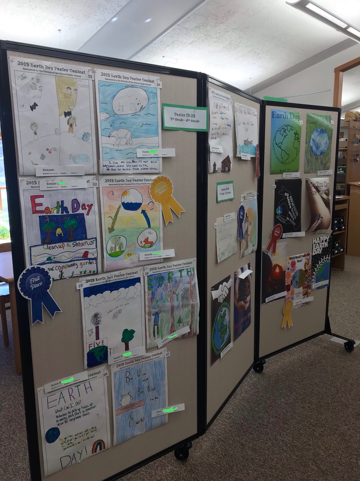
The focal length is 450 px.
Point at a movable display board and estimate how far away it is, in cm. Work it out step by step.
Position in the image: (228, 241)
Opposite edges: (208, 422), (232, 87)
Apparent size = √((232 - 208)² + (422 - 87)²) = 336 px
Actual size ≈ 178.3 cm
Distance from the camera = focal length · actual size / apparent size = 450 · 178.3 / 336 = 238.8 cm
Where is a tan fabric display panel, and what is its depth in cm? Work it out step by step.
Position in the image: (225, 267)
Opposite edges: (208, 421), (235, 94)
Apparent size = √((235 - 208)² + (421 - 94)²) = 328 px
Actual size ≈ 177.5 cm
Distance from the camera = focal length · actual size / apparent size = 450 · 177.5 / 328 = 243.5 cm
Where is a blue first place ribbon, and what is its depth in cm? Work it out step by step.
Position in the image: (37, 292)
Opposite edges: (30, 267), (42, 321)
Apparent size = √((42 - 30)² + (321 - 267)²) = 55 px
Actual size ≈ 21.7 cm
Distance from the camera = focal length · actual size / apparent size = 450 · 21.7 / 55 = 177.5 cm
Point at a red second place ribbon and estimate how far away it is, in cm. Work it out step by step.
Position in the image: (274, 238)
Opposite edges: (269, 252), (280, 223)
Apparent size = √((280 - 269)² + (252 - 223)²) = 31 px
Actual size ≈ 19.2 cm
Distance from the camera = focal length · actual size / apparent size = 450 · 19.2 / 31 = 278.7 cm
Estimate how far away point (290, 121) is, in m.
2.738
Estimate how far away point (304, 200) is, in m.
2.951
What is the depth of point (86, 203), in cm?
181.4
